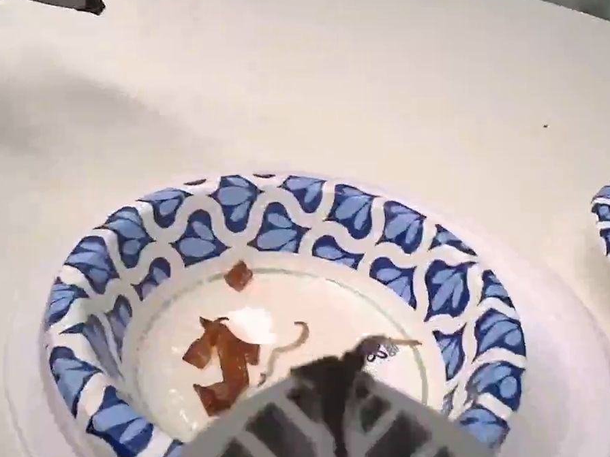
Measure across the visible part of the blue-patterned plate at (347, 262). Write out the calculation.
Physical span ≈ 17.9 cm
Edges: (42, 331), (511, 301)
Apparent span = √((511 − 42)² + (331 − 301)²) = 470 px
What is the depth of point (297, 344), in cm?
29.0
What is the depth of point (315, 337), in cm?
29.6
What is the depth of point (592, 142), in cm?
54.6
